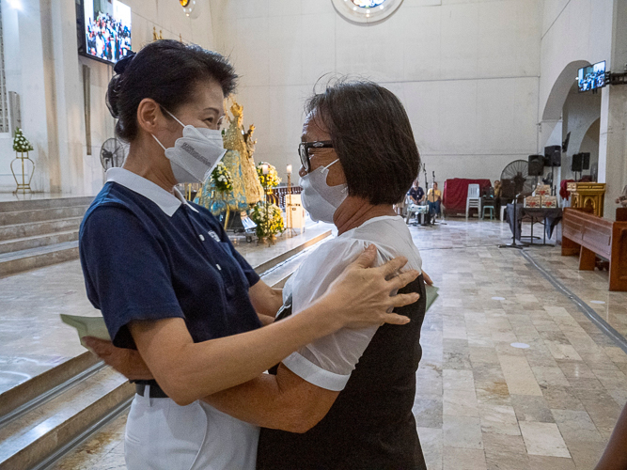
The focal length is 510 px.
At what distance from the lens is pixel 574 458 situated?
2.47 meters

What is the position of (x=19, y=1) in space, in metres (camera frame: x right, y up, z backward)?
(-5.66, 4.49, -9.84)

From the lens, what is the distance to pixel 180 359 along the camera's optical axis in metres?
0.85

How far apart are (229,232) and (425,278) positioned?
7.57 m

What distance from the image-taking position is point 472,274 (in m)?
7.11

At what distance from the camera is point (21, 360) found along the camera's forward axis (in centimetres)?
280

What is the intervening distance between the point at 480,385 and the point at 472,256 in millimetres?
5497

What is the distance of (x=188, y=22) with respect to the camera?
1552 cm

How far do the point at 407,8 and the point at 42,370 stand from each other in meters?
16.2

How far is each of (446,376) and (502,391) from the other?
386mm

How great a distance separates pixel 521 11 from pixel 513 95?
245 centimetres

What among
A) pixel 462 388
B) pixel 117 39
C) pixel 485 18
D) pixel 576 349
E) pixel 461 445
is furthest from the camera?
pixel 485 18

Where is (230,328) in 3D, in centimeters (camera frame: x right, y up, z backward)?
(-18, -20, -112)

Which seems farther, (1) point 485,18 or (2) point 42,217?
(1) point 485,18

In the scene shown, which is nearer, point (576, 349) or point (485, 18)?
point (576, 349)

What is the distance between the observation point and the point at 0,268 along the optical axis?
205 inches

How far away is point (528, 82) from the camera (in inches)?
610

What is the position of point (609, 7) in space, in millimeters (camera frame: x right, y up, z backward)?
(5146, 3945, -8891)

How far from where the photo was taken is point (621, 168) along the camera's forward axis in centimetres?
903

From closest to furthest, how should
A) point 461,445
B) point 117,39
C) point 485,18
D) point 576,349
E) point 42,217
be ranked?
point 461,445 → point 576,349 → point 42,217 → point 117,39 → point 485,18

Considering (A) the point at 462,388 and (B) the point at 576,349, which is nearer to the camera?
(A) the point at 462,388

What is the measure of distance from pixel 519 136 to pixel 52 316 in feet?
49.2

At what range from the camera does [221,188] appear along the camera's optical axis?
782 centimetres
